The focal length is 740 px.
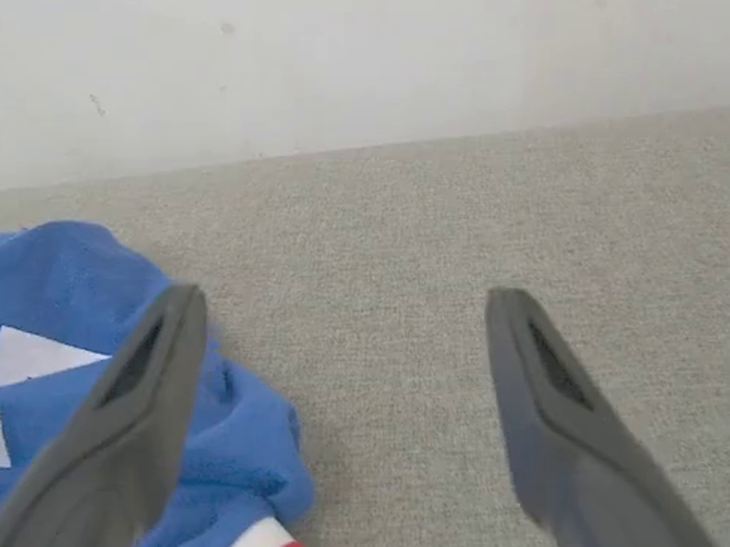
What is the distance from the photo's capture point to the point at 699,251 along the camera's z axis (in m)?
0.31

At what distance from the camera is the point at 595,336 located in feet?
0.92

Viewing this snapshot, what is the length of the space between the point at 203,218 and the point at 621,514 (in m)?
0.34

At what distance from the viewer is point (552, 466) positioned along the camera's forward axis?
85mm

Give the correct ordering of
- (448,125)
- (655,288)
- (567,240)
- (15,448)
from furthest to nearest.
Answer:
1. (448,125)
2. (567,240)
3. (655,288)
4. (15,448)

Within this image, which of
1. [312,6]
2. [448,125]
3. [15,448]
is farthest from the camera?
[448,125]

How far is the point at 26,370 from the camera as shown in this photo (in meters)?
0.28

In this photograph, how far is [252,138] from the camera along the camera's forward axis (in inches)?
23.16

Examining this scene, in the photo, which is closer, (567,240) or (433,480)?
(433,480)

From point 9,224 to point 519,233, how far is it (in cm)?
28.7

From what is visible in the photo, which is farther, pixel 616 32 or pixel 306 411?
pixel 616 32

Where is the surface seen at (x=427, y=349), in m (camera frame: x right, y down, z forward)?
(0.024, 0.029, 0.286)

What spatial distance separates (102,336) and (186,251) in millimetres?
86

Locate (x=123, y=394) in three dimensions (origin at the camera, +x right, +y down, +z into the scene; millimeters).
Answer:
(-29, 15, 90)

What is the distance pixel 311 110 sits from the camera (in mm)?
569

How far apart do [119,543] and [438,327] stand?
8.72 inches

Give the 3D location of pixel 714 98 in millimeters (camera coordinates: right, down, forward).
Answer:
(260, -130, 544)

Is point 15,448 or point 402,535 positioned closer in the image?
point 402,535

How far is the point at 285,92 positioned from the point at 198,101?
0.07 meters

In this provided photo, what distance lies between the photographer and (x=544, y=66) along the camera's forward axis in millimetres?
535

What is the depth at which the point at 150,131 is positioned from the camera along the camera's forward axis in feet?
1.93

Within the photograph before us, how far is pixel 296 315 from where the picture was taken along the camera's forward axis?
312mm

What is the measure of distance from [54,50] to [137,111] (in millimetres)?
76
